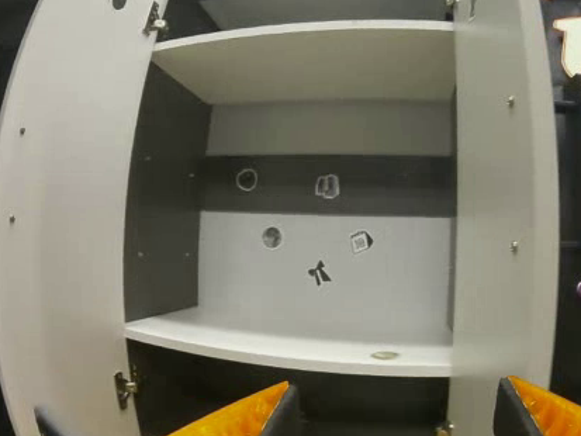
depth to point (42, 260)	44.5 cm
depth at point (308, 194)	81.3 cm
distance from camera to point (162, 374)	68.8 cm
point (159, 394) camera distance	66.3 cm
